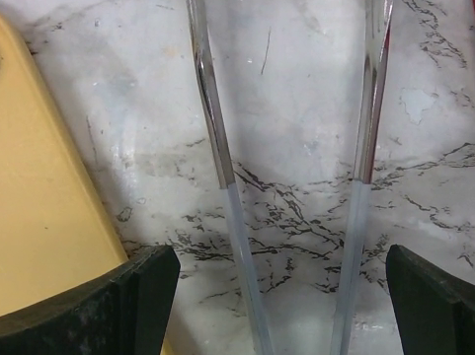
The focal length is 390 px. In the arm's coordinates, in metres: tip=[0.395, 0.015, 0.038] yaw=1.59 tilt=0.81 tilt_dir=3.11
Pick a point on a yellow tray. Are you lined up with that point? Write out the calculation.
Yellow tray: pixel (46, 239)
Where the gripper would land if lowered straight down: (279, 245)
Offset right in the picture ≈ -0.099 m
Offset up in the picture ≈ 0.006 m
Picture right, in the arm's axes = (cos(yaw), sin(yaw)) = (cos(1.59), sin(1.59)) = (-0.019, 1.000)
Picture up, in the arm's axes = (-sin(yaw), cos(yaw)) = (-1.000, -0.019)
Move = offset right × picture right + offset up × picture up = -0.099 × (-0.019, 1.000) + 0.006 × (-1.000, -0.019) = (-0.004, -0.099) m
Goal = tip + move = (0.395, 0.015) + (-0.004, -0.099) = (0.391, -0.084) m
Distance to move = √((-0.004)² + (-0.099)²) = 0.099 m
Lined up (within 0.02 m)? 0.099 ≥ 0.02, so no
